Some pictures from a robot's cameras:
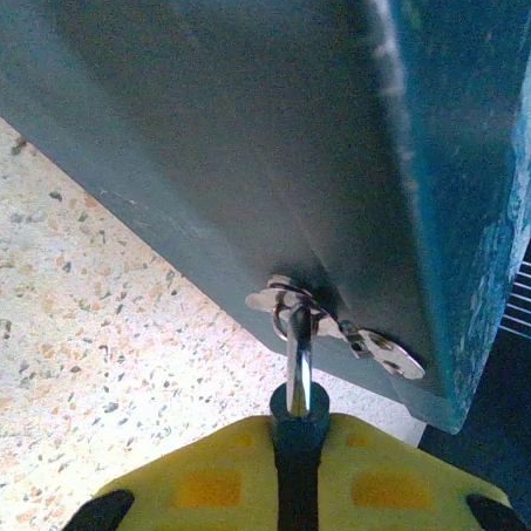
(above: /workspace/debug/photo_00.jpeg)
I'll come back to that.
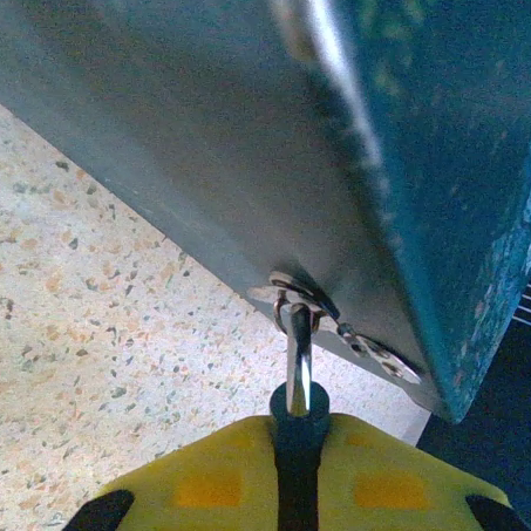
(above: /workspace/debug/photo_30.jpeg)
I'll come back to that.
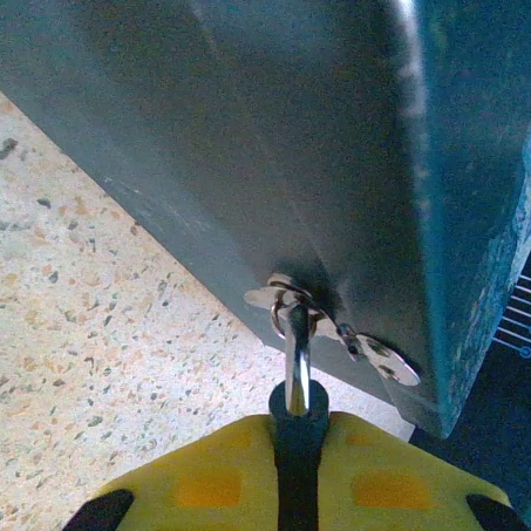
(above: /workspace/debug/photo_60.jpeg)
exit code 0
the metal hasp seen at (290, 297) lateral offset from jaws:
0.2 cm left.
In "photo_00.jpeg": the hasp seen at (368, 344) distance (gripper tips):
2.5 cm.
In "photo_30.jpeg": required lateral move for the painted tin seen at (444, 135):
Right.
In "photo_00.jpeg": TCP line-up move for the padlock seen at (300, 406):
0.0 cm right and 1.7 cm up.
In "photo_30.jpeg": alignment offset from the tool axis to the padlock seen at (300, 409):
0.0 cm right and 1.6 cm up.
